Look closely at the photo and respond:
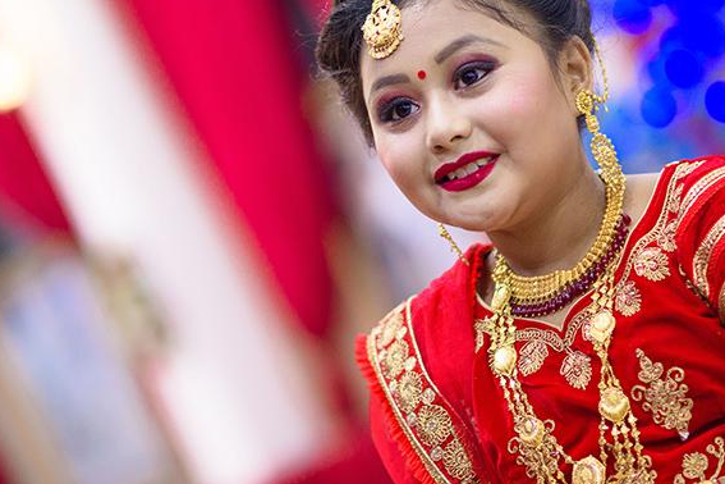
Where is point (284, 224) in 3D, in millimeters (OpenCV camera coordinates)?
(-321, -72, 5517)

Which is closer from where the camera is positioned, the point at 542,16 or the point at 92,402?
the point at 542,16

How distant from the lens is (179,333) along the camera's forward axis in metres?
5.74

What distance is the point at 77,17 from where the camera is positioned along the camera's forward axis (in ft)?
19.3

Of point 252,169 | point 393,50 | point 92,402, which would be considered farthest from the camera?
point 92,402

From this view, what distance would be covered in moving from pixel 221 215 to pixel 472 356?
187 inches

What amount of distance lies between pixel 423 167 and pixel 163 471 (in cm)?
551

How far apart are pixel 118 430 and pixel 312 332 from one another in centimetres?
152

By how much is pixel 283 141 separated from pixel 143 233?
78cm

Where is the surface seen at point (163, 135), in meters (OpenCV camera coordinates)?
(-0.89, -0.48, 5.96)

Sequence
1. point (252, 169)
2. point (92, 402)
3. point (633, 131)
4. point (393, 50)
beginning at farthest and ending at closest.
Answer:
point (92, 402) → point (252, 169) → point (633, 131) → point (393, 50)

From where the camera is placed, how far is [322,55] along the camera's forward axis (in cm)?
130

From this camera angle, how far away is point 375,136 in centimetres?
123

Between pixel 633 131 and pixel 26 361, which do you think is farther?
pixel 26 361

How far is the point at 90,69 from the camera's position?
583 centimetres

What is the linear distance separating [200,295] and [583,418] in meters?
4.65

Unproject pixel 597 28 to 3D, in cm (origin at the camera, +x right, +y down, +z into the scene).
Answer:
(25, -23, 142)

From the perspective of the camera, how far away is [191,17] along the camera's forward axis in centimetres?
561

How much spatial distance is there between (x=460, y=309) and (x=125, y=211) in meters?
4.59

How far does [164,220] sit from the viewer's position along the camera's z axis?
5793 mm

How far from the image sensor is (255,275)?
5.96 m

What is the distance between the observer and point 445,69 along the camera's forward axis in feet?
3.81

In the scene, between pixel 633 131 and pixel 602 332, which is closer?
pixel 602 332
